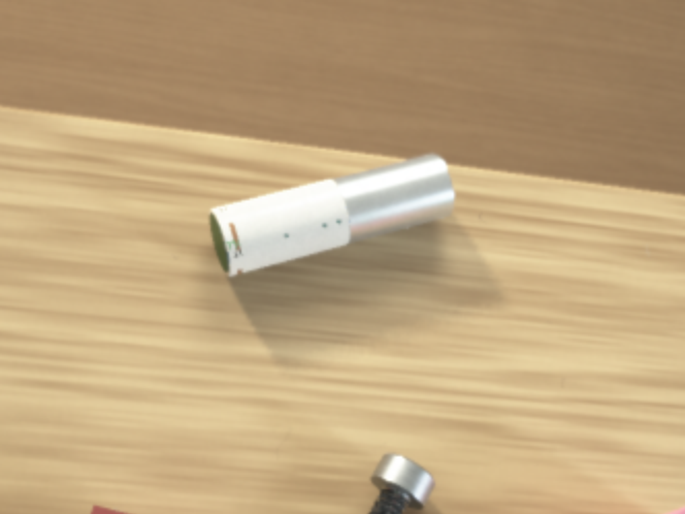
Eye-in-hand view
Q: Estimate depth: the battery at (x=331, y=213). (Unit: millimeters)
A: 300 mm
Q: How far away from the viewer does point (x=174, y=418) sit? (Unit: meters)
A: 0.292 m
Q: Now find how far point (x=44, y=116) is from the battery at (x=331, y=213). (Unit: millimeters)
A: 86 mm
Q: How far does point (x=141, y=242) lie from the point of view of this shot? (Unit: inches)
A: 12.1 in
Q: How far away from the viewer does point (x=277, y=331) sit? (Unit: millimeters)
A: 305 mm
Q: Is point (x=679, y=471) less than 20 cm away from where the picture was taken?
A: no
